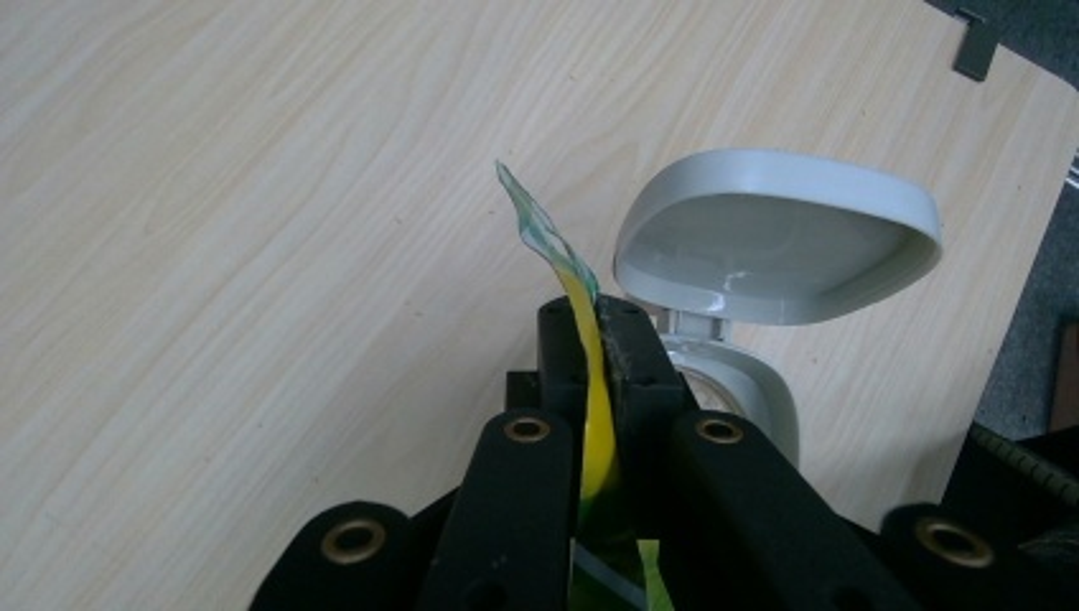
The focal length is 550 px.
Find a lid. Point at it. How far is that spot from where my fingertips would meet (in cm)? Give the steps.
Where the fingertips would meet: pixel (587, 342), depth: about 11.4 cm
Lid: pixel (774, 238), depth: about 14.6 cm
Ahead = object depth - fingertip depth = 14.6 - 11.4 = 3.2 cm
Right of the fingertips: about 5.3 cm
Down from the fingertips: about -2.5 cm
Distance = sqrt(ahead^2 + right^2 + down^2) = sqrt(3.2^2 + 5.3^2 + (-2.5)^2) = 6.7 cm
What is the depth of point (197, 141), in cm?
29.8
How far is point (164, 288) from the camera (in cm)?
27.6
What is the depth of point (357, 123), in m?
0.309
